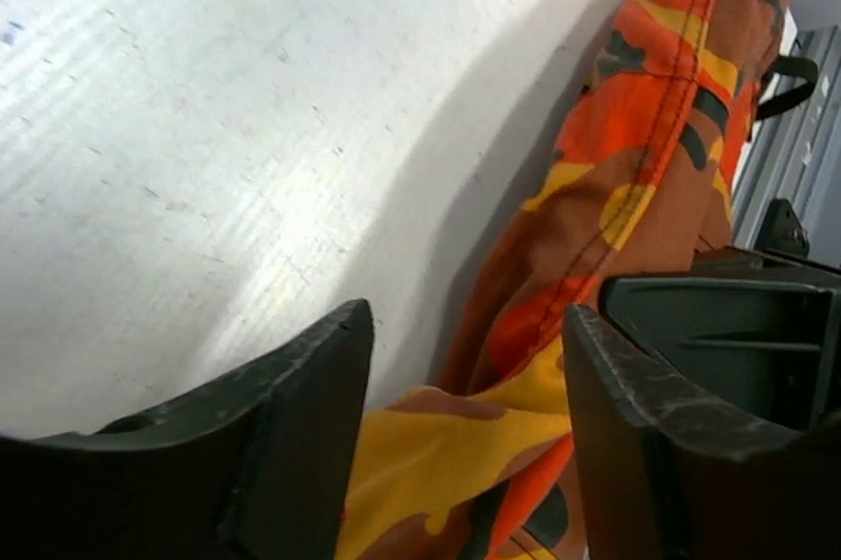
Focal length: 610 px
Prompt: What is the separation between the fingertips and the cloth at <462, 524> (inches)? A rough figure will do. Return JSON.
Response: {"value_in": 3}

